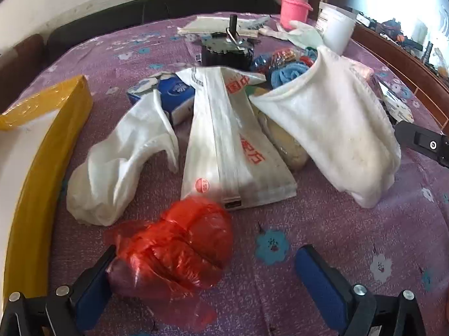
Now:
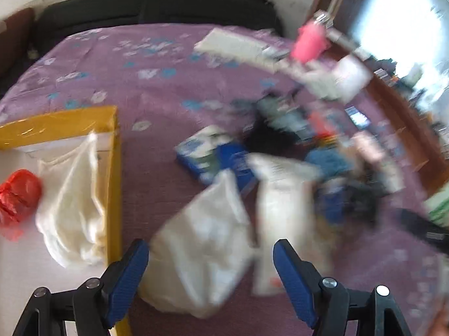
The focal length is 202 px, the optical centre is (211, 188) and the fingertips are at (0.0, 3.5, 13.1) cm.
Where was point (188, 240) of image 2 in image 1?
[109, 148]
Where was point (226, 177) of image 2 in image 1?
[152, 93]
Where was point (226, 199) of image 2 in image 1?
[148, 110]
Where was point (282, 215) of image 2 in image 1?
[199, 107]
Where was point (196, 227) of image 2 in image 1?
[119, 137]
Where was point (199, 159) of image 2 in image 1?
[141, 92]
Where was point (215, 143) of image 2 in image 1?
[159, 80]
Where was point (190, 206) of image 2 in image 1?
[119, 122]
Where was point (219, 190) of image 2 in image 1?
[142, 104]
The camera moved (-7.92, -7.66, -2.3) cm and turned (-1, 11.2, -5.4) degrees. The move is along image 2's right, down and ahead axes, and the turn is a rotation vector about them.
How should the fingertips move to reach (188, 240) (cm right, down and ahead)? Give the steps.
Match in image 1: (109, 148)
Lens distortion: too large to triangulate
Estimated depth ≈ 13.8 cm
Right of the camera ≈ -1.6 cm
Down from the camera ≈ 3.7 cm
From the fingertips = (right, down, depth) − fingertips = (-1.6, 3.7, 13.8) − (0.0, 3.5, 13.1) = (-1.6, 0.2, 0.7) cm
Is that point where the fingertips would close? maybe
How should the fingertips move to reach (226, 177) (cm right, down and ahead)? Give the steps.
Match in image 1: (152, 93)
Lens distortion: large, but it mostly cancels out here
With the camera's turn undone = (152, 93) rotated by (1, -11.2, 5.4) degrees = (116, 74)
Shift in x = 116 − 226 = -110 px
Pixels from centre = 116 − 211 = -95 px
Depth = (focal length × move right − pixels from centre × move ahead) ÷ shift = (202 × (-7.92) − (-95) × (-2.3)) ÷ (-110) = (-1599.84 − 218.5) ÷ (-110) = -1818.34 ÷ (-110) = 16.5 cm
Right of the camera = (x − centre x) × depth ÷ focal length = (226 − 211) × 16.5 ÷ 202 = 1.2 cm
Down from the camera = (y − centre y) × depth ÷ focal length = (177 − 188) × 16.5 ÷ 202 = -0.9 cm
From the fingertips = (right, down, depth) − fingertips = (1.2, -0.9, 16.5) − (0.0, 3.5, 13.1) = (1.2, -4.4, 3.4) cm
Is that point where the fingertips would close? no
